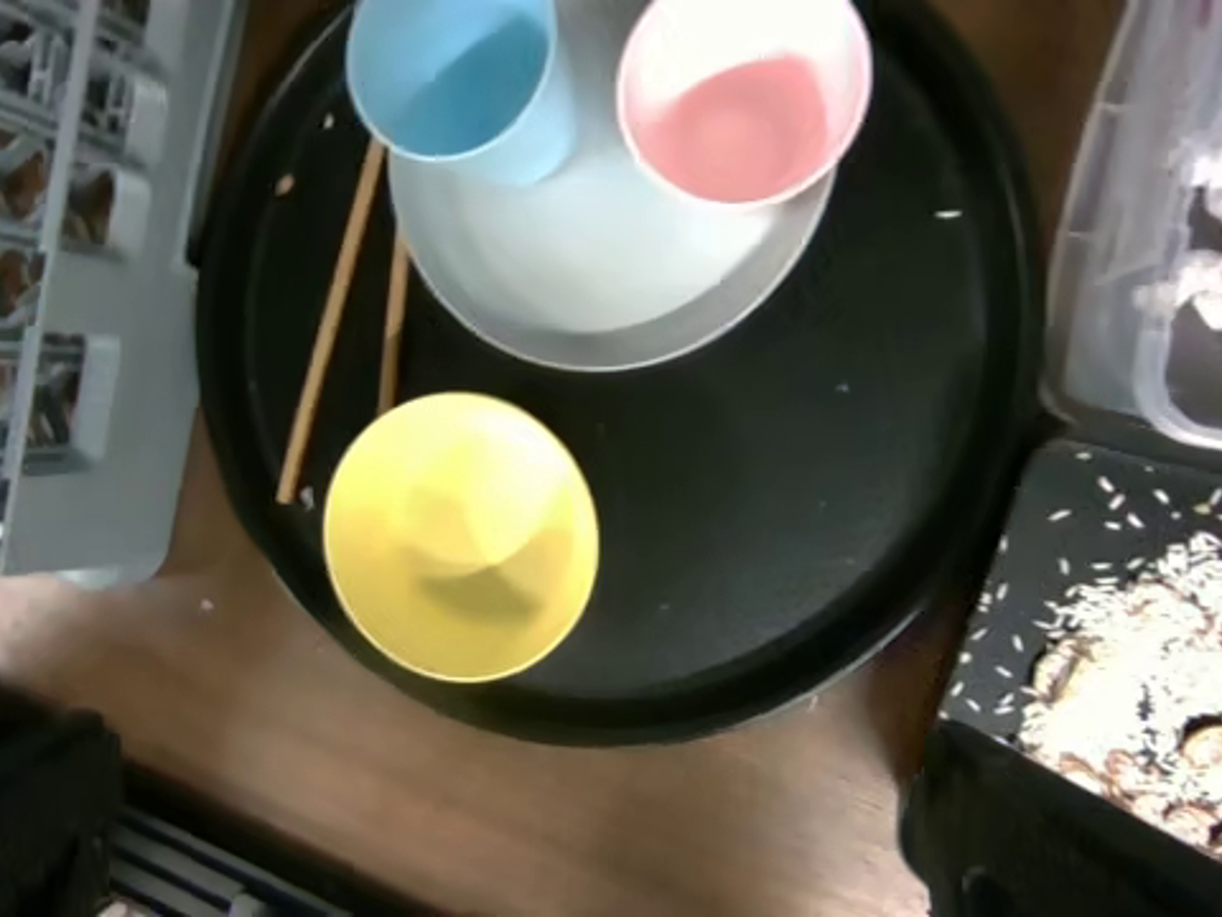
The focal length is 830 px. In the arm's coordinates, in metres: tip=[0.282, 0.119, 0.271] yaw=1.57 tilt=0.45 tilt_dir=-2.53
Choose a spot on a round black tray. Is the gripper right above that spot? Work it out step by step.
Round black tray: pixel (798, 457)
Where the gripper would land: (683, 498)
Error right in the image ≈ 0.047 m
Error up in the image ≈ 0.020 m
Image right, in the arm's axes = (cos(yaw), sin(yaw)) = (cos(1.57), sin(1.57)) = (0.001, 1.000)
Image up, in the arm's axes = (-sin(yaw), cos(yaw)) = (-1.000, 0.001)
Move = error right * image right + error up * image up = 0.047 * (0.001, 1.000) + 0.020 * (-1.000, 0.001) = (-0.020, 0.047) m
Goal = tip + move = (0.282, 0.119) + (-0.020, 0.047) = (0.262, 0.166) m
Distance to move = sqrt((-0.020)^2 + 0.047^2) = 0.051 m
Lined up (within 0.02 m)? 0.051 >= 0.02, so no
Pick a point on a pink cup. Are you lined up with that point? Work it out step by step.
Pink cup: pixel (747, 72)
Where the gripper would land: (683, 498)
Error right in the image ≈ 0.023 m
Error up in the image ≈ 0.151 m
Image right, in the arm's axes = (cos(yaw), sin(yaw)) = (cos(1.57), sin(1.57)) = (0.001, 1.000)
Image up, in the arm's axes = (-sin(yaw), cos(yaw)) = (-1.000, 0.001)
Move = error right * image right + error up * image up = 0.023 * (0.001, 1.000) + 0.151 * (-1.000, 0.001) = (-0.151, 0.023) m
Goal = tip + move = (0.282, 0.119) + (-0.151, 0.023) = (0.131, 0.142) m
Distance to move = sqrt((-0.151)^2 + 0.023^2) = 0.153 m
Lined up (within 0.02 m)? 0.153 >= 0.02, so no
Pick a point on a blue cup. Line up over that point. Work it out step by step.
Blue cup: pixel (456, 62)
Where the gripper would land: (683, 498)
Error right in the image ≈ -0.082 m
Error up in the image ≈ 0.169 m
Image right, in the arm's axes = (cos(yaw), sin(yaw)) = (cos(1.57), sin(1.57)) = (0.001, 1.000)
Image up, in the arm's axes = (-sin(yaw), cos(yaw)) = (-1.000, 0.001)
Move = error right * image right + error up * image up = -0.082 * (0.001, 1.000) + 0.169 * (-1.000, 0.001) = (-0.169, -0.082) m
Goal = tip + move = (0.282, 0.119) + (-0.169, -0.082) = (0.113, 0.037) m
Distance to move = sqrt((-0.169)^2 + (-0.082)^2) = 0.188 m
Lined up already (within 0.02 m)? 0.188 >= 0.02, so no
